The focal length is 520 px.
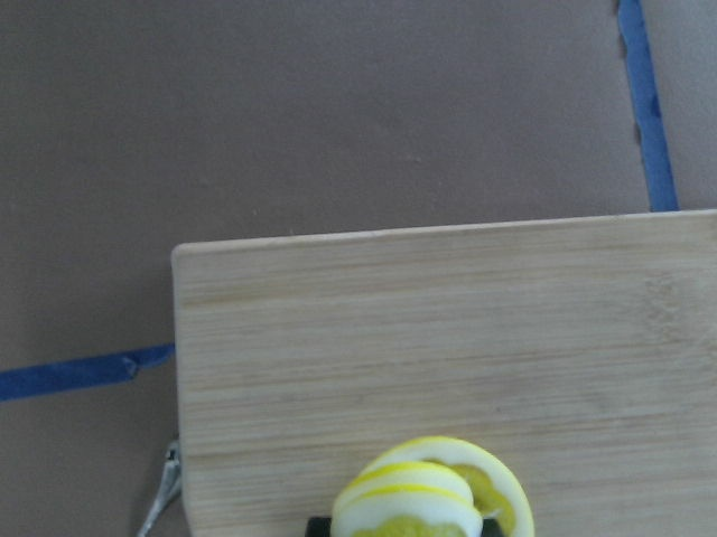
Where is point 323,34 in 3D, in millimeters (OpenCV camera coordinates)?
(-13, -85, 189)

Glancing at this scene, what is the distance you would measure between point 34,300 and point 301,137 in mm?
109

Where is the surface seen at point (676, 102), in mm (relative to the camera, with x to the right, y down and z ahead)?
(118, -61, 192)

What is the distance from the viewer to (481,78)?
0.190 m

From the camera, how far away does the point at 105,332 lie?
0.178 meters

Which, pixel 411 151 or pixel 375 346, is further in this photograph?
pixel 411 151

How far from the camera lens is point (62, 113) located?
18.3 centimetres

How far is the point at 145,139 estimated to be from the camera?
0.602 ft

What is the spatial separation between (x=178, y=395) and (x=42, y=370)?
55 millimetres

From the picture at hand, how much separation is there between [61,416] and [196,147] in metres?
0.104

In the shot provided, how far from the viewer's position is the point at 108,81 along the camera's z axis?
18.4 centimetres

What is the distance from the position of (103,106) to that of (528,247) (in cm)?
15.5

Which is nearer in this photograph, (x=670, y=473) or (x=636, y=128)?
(x=670, y=473)

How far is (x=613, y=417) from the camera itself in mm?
165

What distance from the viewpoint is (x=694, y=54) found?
0.636 ft

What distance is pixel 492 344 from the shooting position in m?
0.165

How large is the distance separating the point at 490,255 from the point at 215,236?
94mm

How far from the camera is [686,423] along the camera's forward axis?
0.166 meters

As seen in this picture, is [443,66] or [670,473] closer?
[670,473]

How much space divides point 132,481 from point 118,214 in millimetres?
92

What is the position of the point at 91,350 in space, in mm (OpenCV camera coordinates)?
(-92, 29, 178)
